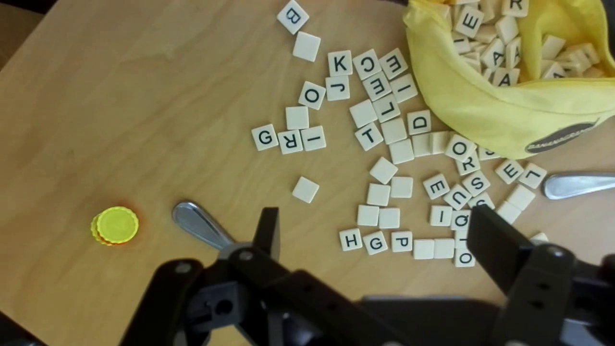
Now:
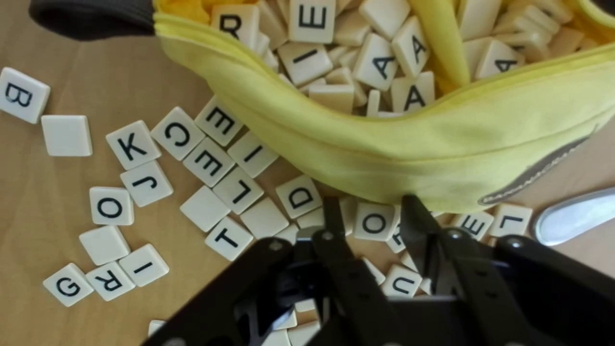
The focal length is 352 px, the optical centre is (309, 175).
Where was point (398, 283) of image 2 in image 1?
[456, 195]
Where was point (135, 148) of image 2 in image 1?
[341, 65]
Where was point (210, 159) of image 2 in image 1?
[379, 84]
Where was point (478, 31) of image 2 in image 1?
[547, 56]
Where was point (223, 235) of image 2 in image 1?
[367, 133]
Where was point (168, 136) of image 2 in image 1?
[362, 64]
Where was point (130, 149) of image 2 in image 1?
[339, 64]
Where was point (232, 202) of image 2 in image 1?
[381, 113]
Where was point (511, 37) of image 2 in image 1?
[565, 63]
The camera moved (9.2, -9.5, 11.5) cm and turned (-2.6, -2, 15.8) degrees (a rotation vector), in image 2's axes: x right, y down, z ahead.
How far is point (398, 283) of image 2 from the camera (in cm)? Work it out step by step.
Match in image 1: (456, 195)
Lens distortion: small
With the camera's turn undone = (456, 195) rotated by (2.6, 2, -15.8) degrees = (468, 136)
Parallax in y = 136 - 283 = -147 px
Pixels from centre = 136 - 175 = -39 px
Depth = (focal length × move down - pixels from centre × move ahead) / parallax = (352 × (-9.5) - (-39) × 11.5) / (-147) = (-3344 - (-448.5)) / (-147) = -2895.5 / (-147) = 19.7 cm
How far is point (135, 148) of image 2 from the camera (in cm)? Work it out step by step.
Match in image 1: (341, 65)
Lens distortion: small
With the camera's turn undone = (341, 65) rotated by (2.6, 2, -15.8) degrees = (320, 41)
Parallax in x = 320 - 135 = 185 px
Pixels from centre = 320 - 309 = 11 px
Depth = (focal length × move right - pixels from centre × move ahead) / parallax = (352 × 9.2 - 11 × 11.5) / 185 = (3238.4 - 126.5) / 185 = 3111.9 / 185 = 16.8 cm
